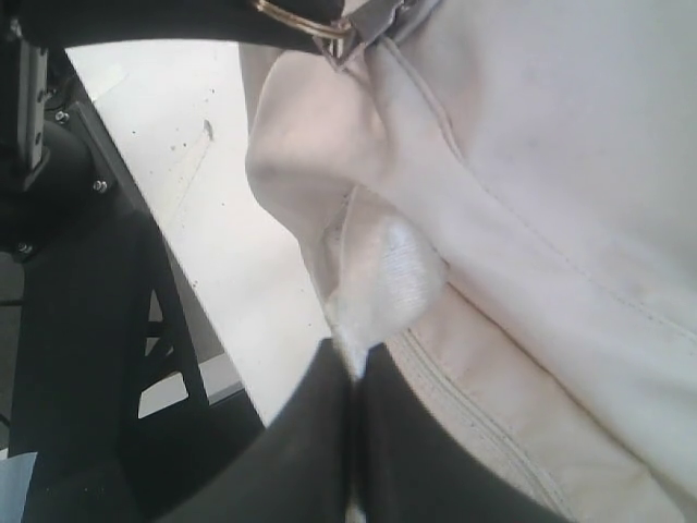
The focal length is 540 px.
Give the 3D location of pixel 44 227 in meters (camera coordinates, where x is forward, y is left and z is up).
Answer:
(0.400, 0.224, 0.010)

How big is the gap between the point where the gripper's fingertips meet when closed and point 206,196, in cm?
30.1

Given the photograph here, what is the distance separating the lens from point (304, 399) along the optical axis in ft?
0.292

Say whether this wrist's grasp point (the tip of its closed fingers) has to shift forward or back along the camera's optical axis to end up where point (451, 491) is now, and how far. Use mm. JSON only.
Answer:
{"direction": "back", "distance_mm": 56}

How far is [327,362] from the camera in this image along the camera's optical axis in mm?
103

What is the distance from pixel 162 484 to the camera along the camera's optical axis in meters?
0.482

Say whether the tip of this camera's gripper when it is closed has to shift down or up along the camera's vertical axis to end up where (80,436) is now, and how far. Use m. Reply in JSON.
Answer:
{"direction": "down", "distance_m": 0.130}

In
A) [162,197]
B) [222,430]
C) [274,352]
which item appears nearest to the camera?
[274,352]

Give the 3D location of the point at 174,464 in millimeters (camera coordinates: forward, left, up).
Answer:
(503, 161, -208)

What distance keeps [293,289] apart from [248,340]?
4.5cm

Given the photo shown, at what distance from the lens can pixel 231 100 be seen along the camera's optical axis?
0.408 m

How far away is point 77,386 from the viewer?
43.9cm

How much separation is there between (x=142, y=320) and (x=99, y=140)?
0.482ft

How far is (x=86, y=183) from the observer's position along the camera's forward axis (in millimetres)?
399

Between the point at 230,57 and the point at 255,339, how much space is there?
219 mm

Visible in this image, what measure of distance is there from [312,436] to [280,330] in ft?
0.909

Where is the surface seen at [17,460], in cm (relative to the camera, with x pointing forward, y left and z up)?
(31.4, 19.1, -12.8)

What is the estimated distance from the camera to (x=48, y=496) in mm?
469

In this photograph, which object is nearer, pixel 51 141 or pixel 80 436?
pixel 51 141

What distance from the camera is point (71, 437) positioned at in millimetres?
454

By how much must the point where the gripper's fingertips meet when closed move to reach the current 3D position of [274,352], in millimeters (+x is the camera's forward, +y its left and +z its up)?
(228, 49, -39)

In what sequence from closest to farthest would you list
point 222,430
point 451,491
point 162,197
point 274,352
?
point 451,491 < point 274,352 < point 162,197 < point 222,430

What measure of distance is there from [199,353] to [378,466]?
1.535 feet

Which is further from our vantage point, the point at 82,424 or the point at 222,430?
the point at 222,430

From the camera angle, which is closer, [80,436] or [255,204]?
[255,204]

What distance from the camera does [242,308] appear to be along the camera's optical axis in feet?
1.192
